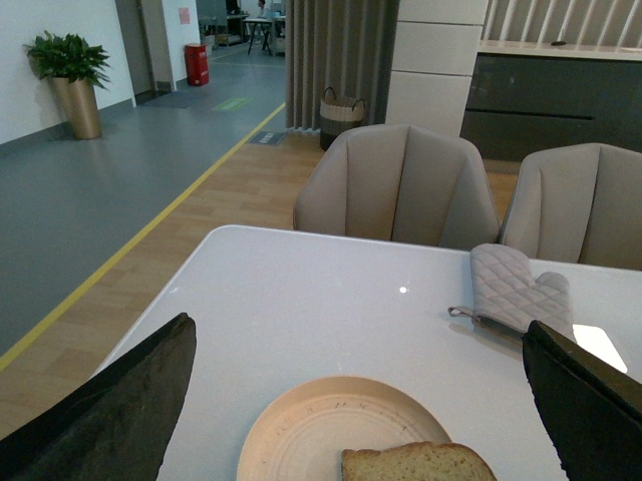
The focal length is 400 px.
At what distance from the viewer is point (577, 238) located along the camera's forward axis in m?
0.898

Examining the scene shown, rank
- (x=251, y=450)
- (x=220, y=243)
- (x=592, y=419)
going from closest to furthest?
1. (x=592, y=419)
2. (x=251, y=450)
3. (x=220, y=243)

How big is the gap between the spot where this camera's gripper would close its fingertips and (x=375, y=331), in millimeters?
509

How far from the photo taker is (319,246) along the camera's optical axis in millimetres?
815

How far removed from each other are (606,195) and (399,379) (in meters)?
0.686

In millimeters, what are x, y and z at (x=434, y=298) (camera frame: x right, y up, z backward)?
(190, -87, -664)

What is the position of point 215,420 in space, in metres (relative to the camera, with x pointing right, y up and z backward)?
(-0.121, -0.201, -0.459)

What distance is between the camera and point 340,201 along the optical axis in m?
0.931

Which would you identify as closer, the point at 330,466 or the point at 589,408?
the point at 589,408

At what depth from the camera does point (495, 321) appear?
590 mm

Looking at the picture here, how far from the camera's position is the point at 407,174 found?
0.917 metres

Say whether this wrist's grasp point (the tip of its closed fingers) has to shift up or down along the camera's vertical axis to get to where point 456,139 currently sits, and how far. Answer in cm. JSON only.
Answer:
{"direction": "up", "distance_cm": 25.5}

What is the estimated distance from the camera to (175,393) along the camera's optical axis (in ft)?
0.291

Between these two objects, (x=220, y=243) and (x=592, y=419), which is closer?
(x=592, y=419)

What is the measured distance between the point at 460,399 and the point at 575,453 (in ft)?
1.477

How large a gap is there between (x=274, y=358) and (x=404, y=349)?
183 mm

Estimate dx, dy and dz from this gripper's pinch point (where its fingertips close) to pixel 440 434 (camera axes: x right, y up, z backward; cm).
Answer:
(11.8, -17.8, -31.7)

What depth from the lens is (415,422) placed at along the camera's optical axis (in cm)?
44.4

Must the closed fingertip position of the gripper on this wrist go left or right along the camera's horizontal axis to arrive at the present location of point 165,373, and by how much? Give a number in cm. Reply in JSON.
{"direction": "left", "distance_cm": 4.1}

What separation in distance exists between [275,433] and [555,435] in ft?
1.287

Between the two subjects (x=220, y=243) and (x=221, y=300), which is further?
(x=220, y=243)

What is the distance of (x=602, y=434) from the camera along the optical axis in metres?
0.075

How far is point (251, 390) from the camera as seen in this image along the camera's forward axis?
49.8 centimetres

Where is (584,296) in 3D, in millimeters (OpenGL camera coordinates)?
(448, -86, -673)

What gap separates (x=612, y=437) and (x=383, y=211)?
2.913 feet

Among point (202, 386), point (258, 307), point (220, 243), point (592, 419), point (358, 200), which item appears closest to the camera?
point (592, 419)

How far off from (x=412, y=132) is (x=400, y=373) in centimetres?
56.8
